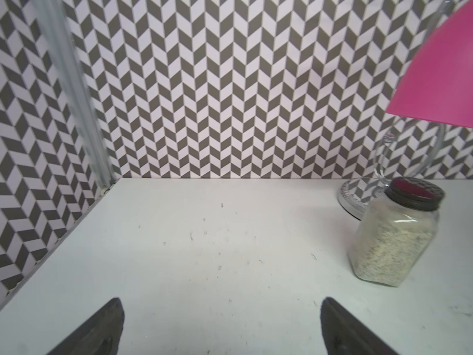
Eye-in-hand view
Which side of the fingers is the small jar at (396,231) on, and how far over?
I'd say 18.9 centimeters to the right.
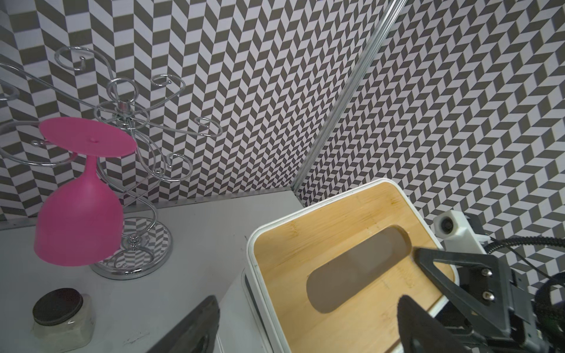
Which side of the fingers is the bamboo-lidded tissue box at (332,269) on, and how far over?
I'd say 3.0 centimeters to the right.
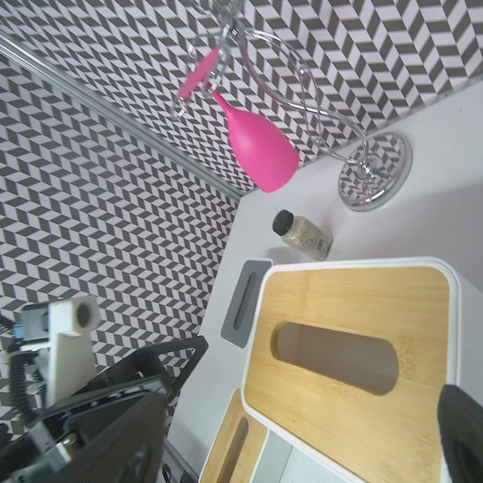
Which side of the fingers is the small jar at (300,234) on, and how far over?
I'd say 3.1 centimeters to the right.
